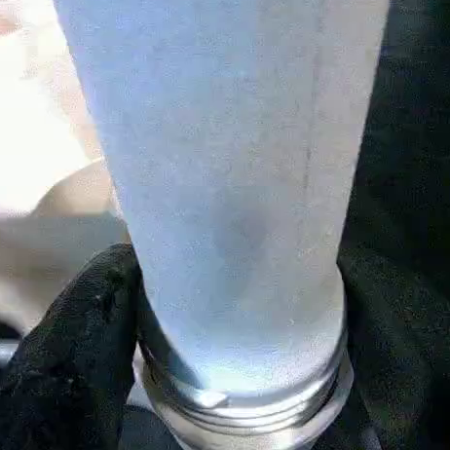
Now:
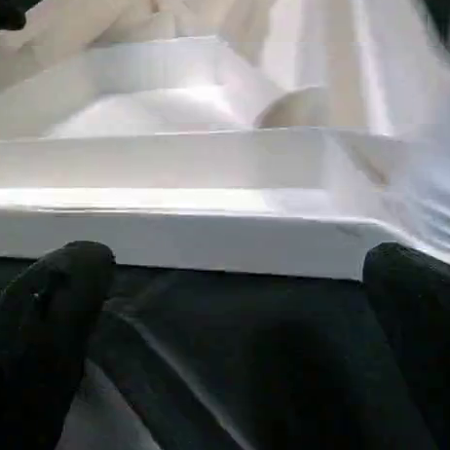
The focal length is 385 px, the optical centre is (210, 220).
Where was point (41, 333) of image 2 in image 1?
on the gripper
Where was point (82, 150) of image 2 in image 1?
out of view
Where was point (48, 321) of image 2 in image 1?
on the gripper
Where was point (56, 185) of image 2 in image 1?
out of view
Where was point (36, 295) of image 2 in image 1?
on the gripper
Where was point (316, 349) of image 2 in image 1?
out of view
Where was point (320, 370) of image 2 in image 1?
out of view
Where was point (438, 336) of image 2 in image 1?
on the gripper
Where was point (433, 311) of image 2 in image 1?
on the gripper
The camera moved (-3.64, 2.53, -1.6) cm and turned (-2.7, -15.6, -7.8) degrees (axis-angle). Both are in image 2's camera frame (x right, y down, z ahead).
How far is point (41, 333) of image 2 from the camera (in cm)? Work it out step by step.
In image 1: it moves with the camera, so can't triangulate
Depth by eye ~ 7.0 cm
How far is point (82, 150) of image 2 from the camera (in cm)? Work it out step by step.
In image 1: out of view, so can't triangulate
Depth by eye ~ 20.6 cm
